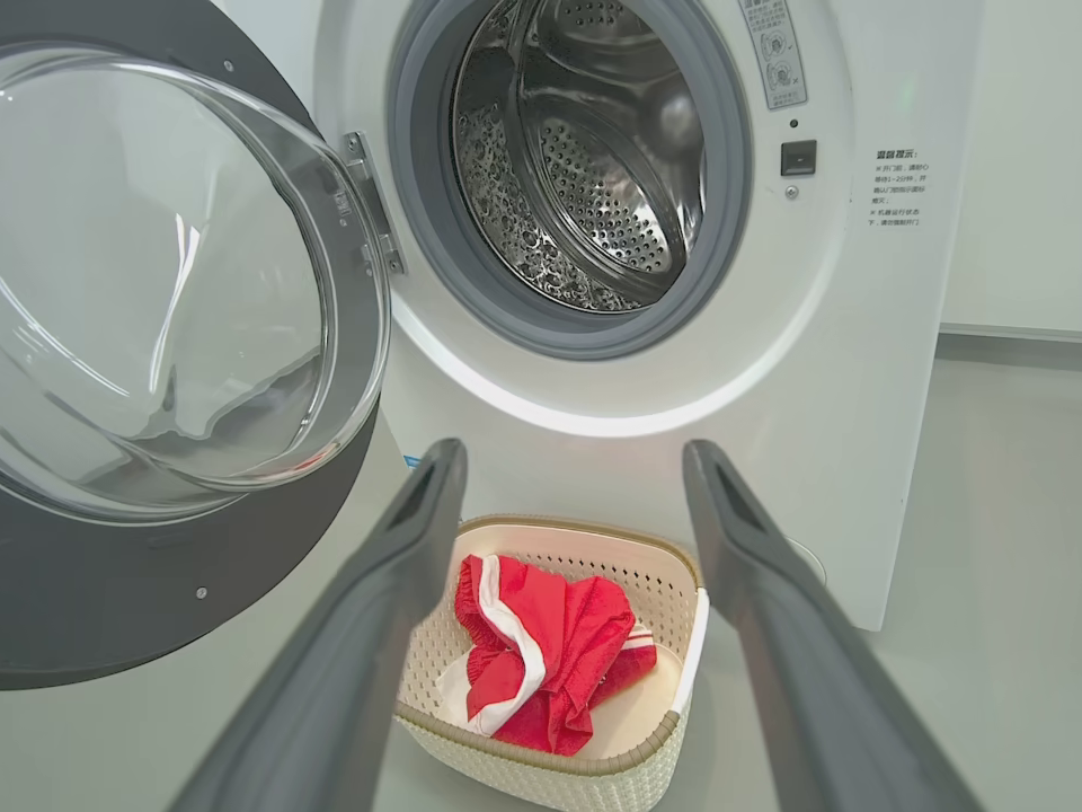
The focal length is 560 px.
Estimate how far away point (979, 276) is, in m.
0.758
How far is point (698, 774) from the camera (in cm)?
42.9
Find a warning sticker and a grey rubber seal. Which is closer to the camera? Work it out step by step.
Warning sticker: at (901, 173), depth: about 29.6 cm
Grey rubber seal: at (566, 334), depth: about 49.2 cm
Compare the depths: 29.6 < 49.2
Closer: warning sticker
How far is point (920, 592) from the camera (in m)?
0.531
